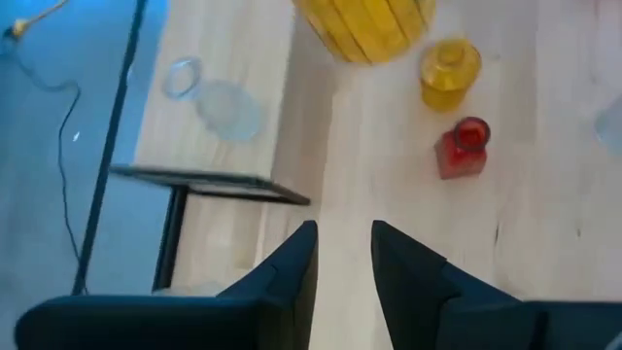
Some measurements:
**Question:** If I poke the red vase near (461, 145) on its right side, will it slide toward the centre of the photo?
a) yes
b) no
**Answer:** a)

**Question:** Suppose a depth sensor's output is colored so far things are bright and near things are dark. Which of the red vase near (461, 145) or the ribbed yellow vase near (367, 29) shows up darker?
a) the red vase
b) the ribbed yellow vase
**Answer:** b)

**Question:** To pan the camera from the red vase near (461, 145) toward the ribbed yellow vase near (367, 29), which way should it turn, left or right?
a) right
b) left
**Answer:** b)

**Question:** If a horizontal line sweeps down the photo from its top edge, which would it touch first, the red vase near (461, 145) or the ribbed yellow vase near (367, 29)?
a) the ribbed yellow vase
b) the red vase
**Answer:** a)

